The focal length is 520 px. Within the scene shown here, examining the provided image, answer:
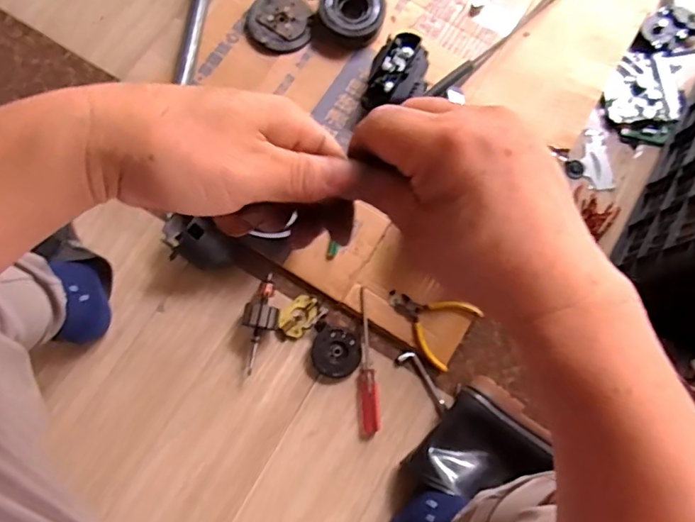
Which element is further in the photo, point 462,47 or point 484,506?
point 462,47

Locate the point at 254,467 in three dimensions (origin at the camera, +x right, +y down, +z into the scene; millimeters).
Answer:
(-125, 279, 701)

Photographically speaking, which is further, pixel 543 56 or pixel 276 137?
pixel 543 56

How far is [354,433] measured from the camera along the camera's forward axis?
2.339 ft

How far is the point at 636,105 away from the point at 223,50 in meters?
0.67

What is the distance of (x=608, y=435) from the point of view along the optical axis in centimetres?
20.4

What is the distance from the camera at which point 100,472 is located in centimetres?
67.7

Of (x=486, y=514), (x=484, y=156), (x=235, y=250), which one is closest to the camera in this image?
(x=484, y=156)

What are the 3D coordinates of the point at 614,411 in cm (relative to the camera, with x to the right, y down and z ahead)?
(10.4, 5.9, 20.1)

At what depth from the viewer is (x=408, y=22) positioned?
860mm

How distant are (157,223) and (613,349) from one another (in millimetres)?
690

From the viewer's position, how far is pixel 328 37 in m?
0.84

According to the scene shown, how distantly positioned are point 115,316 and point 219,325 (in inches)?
5.67

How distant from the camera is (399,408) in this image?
72.6cm

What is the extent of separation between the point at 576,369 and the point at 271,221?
0.16 metres

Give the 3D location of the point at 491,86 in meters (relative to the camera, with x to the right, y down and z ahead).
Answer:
(0.231, -0.281, 0.833)

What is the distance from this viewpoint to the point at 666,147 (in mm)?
831

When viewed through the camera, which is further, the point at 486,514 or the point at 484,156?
the point at 486,514

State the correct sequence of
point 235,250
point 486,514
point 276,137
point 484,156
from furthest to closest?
point 235,250
point 486,514
point 276,137
point 484,156

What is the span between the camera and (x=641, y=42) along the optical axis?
2.844ft

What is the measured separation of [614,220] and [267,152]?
73.6cm

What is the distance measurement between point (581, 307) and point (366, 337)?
0.54m

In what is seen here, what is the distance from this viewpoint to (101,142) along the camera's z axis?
20.6cm
